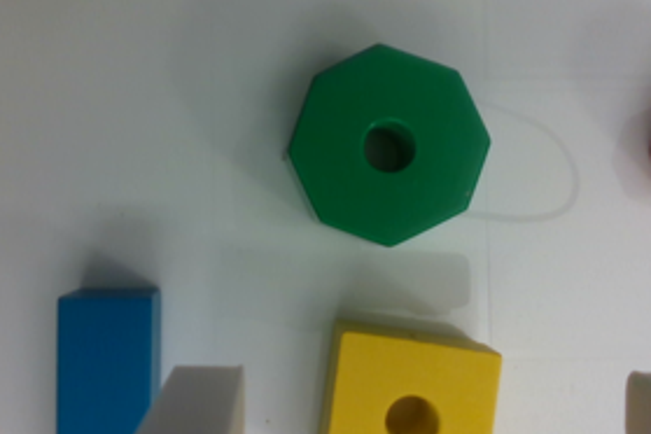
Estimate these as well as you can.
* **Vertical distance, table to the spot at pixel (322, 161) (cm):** 3.0
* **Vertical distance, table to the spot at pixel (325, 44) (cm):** 0.0
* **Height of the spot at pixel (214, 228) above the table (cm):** 0.0
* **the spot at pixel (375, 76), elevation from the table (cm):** 2.9
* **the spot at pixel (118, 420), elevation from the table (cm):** 2.8
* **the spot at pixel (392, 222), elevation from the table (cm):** 3.0
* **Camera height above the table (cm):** 25.2
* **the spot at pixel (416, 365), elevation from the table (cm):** 2.9
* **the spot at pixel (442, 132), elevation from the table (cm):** 2.9
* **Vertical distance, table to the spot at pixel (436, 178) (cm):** 3.0
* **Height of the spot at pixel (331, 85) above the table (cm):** 3.0
